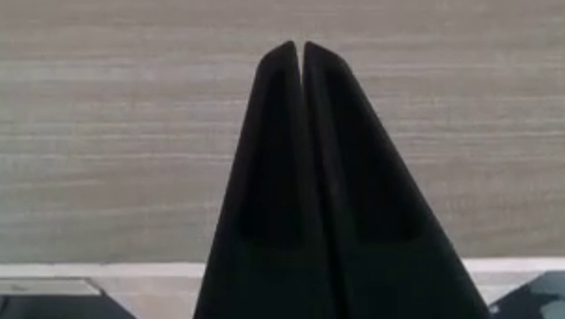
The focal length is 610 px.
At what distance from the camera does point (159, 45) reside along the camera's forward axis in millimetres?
372

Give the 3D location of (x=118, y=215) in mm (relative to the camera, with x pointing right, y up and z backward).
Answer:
(-90, -30, -328)

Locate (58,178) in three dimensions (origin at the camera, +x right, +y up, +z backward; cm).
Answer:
(-12.7, -1.0, -33.4)

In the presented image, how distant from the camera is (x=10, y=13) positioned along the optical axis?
37.8cm

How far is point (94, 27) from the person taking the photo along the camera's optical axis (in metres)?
0.375

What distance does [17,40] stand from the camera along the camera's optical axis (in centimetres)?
36.9

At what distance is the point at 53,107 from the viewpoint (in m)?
0.352

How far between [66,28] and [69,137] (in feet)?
0.256

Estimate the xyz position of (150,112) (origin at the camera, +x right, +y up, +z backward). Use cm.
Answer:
(-7.9, 2.8, -35.3)

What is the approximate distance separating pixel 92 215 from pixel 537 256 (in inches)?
9.41

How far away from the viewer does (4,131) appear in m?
0.344

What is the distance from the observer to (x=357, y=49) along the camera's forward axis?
376mm

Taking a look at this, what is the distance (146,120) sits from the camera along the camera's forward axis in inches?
13.82

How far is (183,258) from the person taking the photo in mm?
321

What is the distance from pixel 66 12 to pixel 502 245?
298 millimetres

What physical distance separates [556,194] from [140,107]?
9.50 inches
